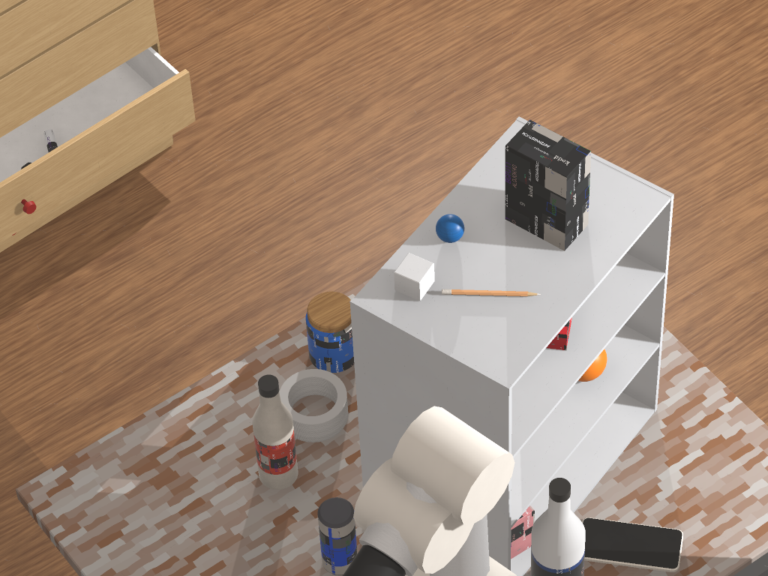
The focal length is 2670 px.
From the viewpoint of this photo, the can at (x=337, y=535) is 3.85 metres away.
The range from the camera to the pencil at (x=487, y=292) is 3.61 metres.
Looking through the camera, the bottle at (x=558, y=536) is about 3.72 metres away.
The camera is separated from point (x=337, y=430) by 4.09 metres.
Measured point to point, the can at (x=337, y=535) and the pencil at (x=487, y=292) are 0.48 metres apart.
